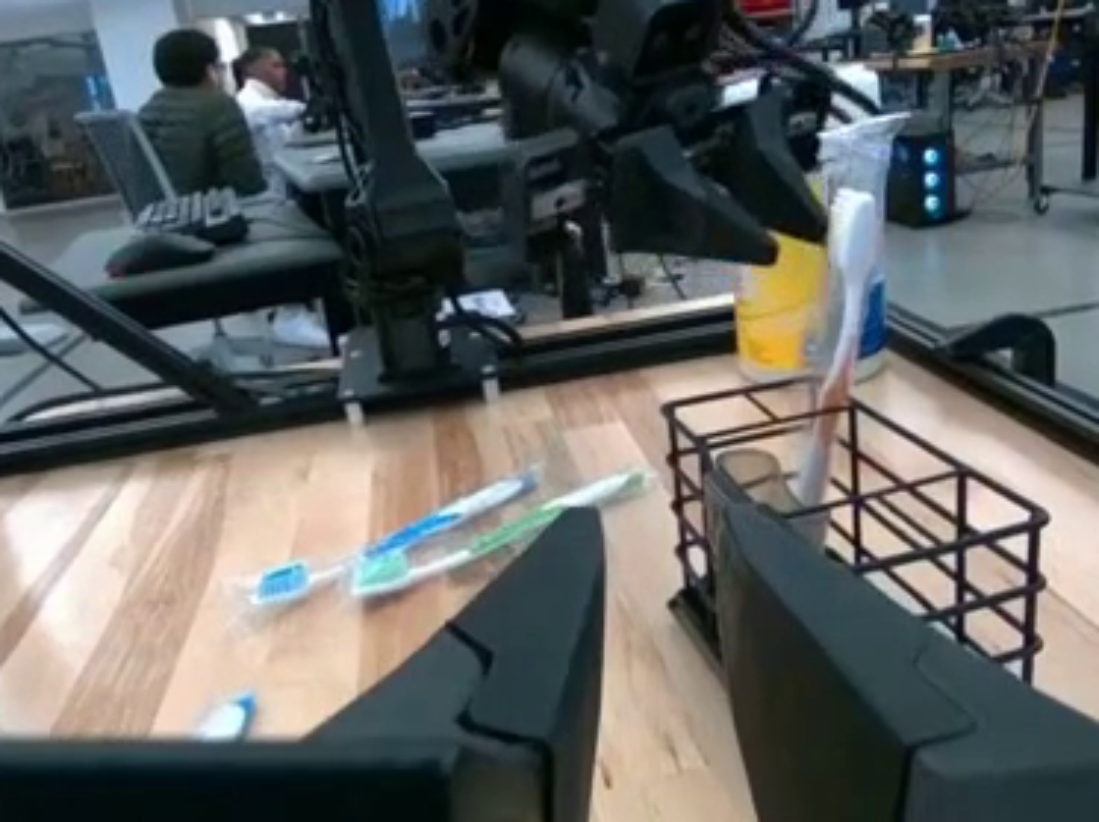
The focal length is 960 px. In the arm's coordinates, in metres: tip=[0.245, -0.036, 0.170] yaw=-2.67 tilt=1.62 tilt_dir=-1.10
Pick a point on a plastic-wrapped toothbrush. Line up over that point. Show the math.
Plastic-wrapped toothbrush: at (387, 573)
Going straight down, the gripper lands: below the picture
Gap right in the picture ≈ -0.130 m
Gap up in the picture ≈ 0.349 m
Picture right, in the arm's axes = (cos(yaw), sin(yaw)) = (cos(-2.67), sin(-2.67)) = (-0.891, -0.454)
Picture up, in the arm's axes = (-sin(yaw), cos(yaw)) = (0.454, -0.891)
Move = gap right * picture right + gap up * picture up = -0.130 * (-0.891, -0.454) + 0.349 * (0.454, -0.891) = (0.274, -0.252) m
Target = tip + move = (0.245, -0.036) + (0.274, -0.252) = (0.519, -0.288) m
Distance to move = sqrt(0.274^2 + (-0.252)^2) = 0.372 m
Lined up before the move (within 0.02 m)? 0.372 >= 0.02, so no
